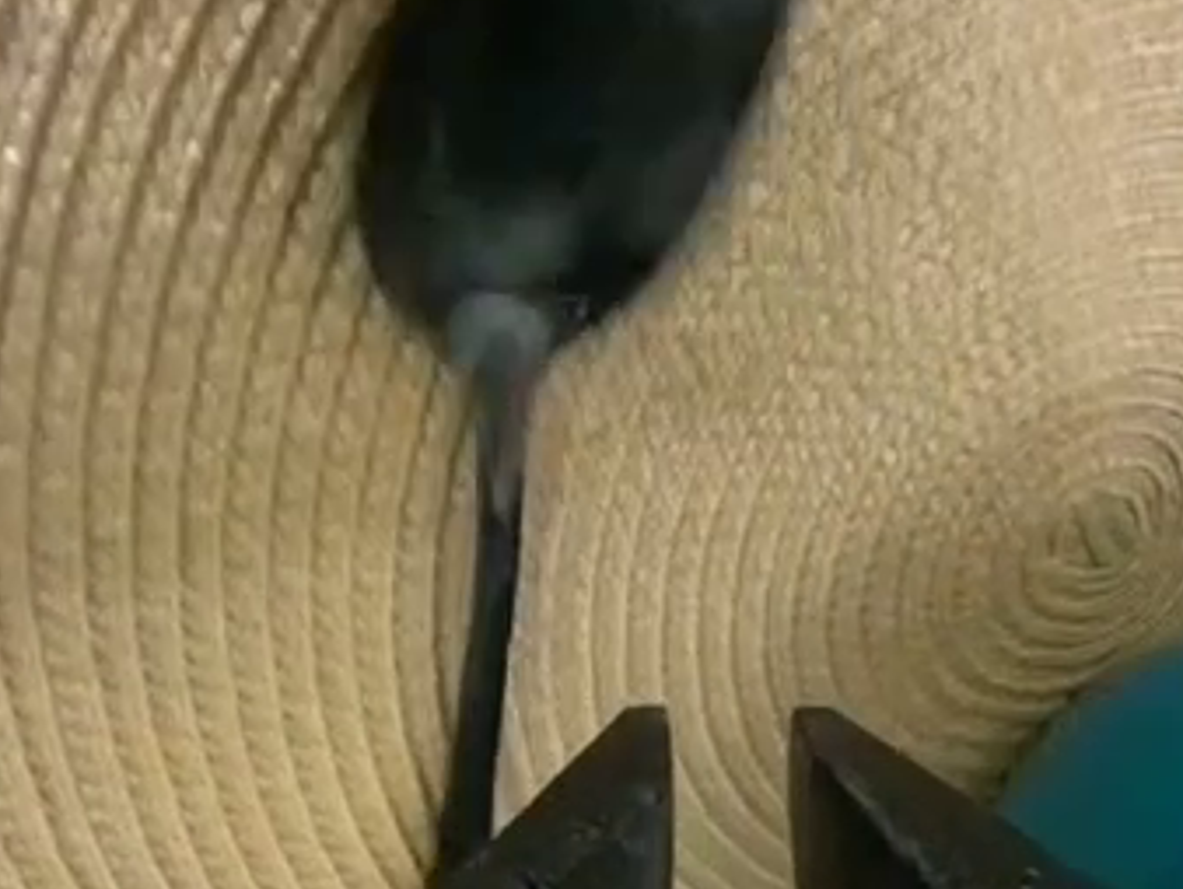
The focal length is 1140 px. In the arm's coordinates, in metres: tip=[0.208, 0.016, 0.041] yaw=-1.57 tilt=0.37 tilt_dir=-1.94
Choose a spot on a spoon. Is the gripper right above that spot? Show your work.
Spoon: pixel (551, 127)
Spot straight below the gripper: (583, 542)
Gap right in the image ~ -0.005 m
Gap up in the image ~ 0.052 m
Image right, in the arm's axes = (cos(yaw), sin(yaw)) = (cos(-1.57), sin(-1.57)) = (0.001, -1.000)
Image up, in the arm's axes = (-sin(yaw), cos(yaw)) = (1.000, 0.001)
Move = gap right * image right + gap up * image up = -0.005 * (0.001, -1.000) + 0.052 * (1.000, 0.001) = (0.052, 0.005) m
New position = tip + move = (0.208, 0.016) + (0.052, 0.005) = (0.260, 0.021) m
Length of the move = sqrt(0.052**2 + 0.005**2) = 0.052 m
Lined up (within 0.02 m)? 0.052 >= 0.02, so no
